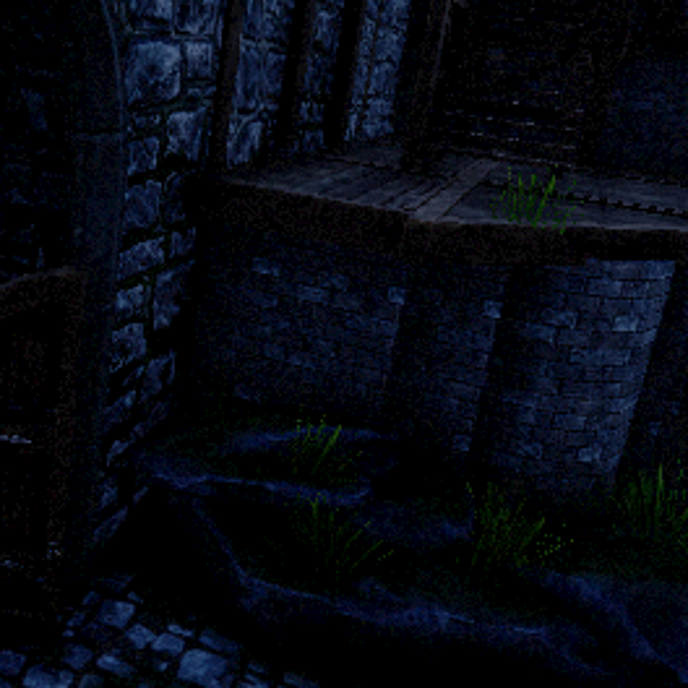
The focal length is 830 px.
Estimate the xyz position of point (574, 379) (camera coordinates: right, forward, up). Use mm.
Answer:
(2278, 9523, -320)

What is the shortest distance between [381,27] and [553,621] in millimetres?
10900

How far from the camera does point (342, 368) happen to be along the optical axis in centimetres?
924

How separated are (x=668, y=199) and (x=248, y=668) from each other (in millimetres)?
8844

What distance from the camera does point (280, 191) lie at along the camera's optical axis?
27.0 ft

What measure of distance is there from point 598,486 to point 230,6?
6.62 metres

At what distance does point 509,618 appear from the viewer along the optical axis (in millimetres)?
7772

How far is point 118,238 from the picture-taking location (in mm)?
6801

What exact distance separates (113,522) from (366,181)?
4.89 metres

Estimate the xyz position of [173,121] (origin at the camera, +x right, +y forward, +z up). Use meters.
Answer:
(-1.68, 7.79, 2.17)

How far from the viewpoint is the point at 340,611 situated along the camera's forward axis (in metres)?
7.66

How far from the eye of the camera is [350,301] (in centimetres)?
900

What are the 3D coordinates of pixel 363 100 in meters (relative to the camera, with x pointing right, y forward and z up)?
(0.23, 15.09, 4.41)

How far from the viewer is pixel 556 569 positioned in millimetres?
8361

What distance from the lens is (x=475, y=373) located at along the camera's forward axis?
30.2ft

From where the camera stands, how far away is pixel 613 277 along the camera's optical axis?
9.20 meters
